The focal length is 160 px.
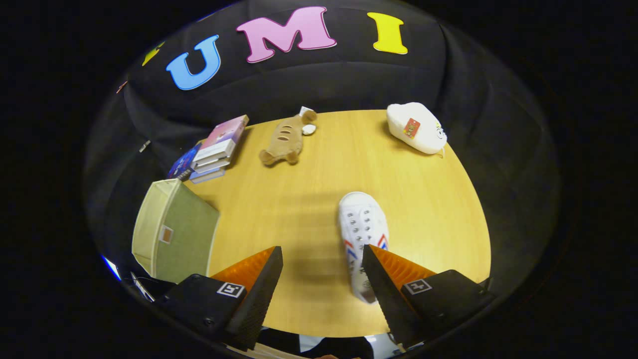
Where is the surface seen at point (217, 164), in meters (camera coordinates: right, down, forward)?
(-0.353, -0.083, 0.458)

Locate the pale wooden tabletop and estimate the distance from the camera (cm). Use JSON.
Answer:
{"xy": [428, 209], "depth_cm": 29.3}

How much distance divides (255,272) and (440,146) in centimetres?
47.8

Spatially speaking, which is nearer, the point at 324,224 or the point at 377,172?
the point at 324,224

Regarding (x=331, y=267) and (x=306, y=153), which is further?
(x=306, y=153)

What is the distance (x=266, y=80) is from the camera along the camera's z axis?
1.655ft

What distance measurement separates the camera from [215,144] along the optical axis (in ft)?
1.49

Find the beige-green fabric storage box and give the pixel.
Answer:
(175,234)

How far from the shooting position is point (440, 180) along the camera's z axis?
0.33 metres

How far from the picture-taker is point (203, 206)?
328 mm

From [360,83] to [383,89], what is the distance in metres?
0.10

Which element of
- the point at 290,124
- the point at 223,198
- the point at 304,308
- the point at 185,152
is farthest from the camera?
the point at 185,152

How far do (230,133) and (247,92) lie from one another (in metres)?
0.27

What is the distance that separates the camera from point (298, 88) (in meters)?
0.55

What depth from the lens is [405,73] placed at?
0.47 m

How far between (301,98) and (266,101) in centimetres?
15.8

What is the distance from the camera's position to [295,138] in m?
0.45

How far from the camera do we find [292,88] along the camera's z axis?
549 millimetres

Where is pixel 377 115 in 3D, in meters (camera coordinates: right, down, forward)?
(0.214, -0.317, 0.565)
